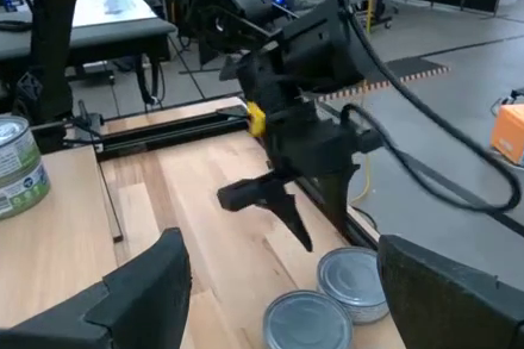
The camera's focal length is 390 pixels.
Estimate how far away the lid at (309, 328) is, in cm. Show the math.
Actual size ≈ 8.4 cm
Endpoints: (263, 328), (351, 328)
Apparent size = 351 - 263 = 88 px
Distance from the camera = focal length · actual size / apparent size = 390 · 8.4 / 88 = 37.2 cm
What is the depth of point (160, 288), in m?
0.08
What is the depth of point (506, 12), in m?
5.23
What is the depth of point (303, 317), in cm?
38.1
